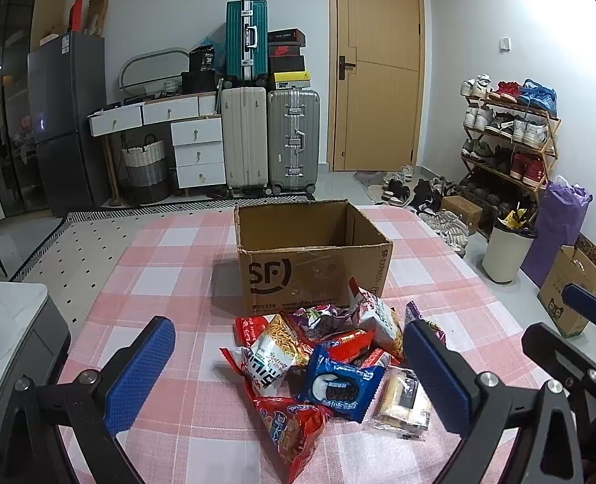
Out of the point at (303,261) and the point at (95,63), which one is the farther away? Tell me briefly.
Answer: It's the point at (95,63).
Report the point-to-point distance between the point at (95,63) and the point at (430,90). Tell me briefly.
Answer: My estimate is 354 centimeters.
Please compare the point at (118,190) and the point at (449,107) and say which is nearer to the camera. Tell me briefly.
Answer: The closer one is the point at (118,190).
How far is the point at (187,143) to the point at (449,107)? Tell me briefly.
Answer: Best guess: 275 centimeters.
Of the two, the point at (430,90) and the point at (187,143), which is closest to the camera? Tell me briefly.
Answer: The closer one is the point at (187,143).
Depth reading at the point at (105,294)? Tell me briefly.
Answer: I'd say 51 centimeters.
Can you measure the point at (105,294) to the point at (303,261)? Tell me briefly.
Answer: ~47 centimeters
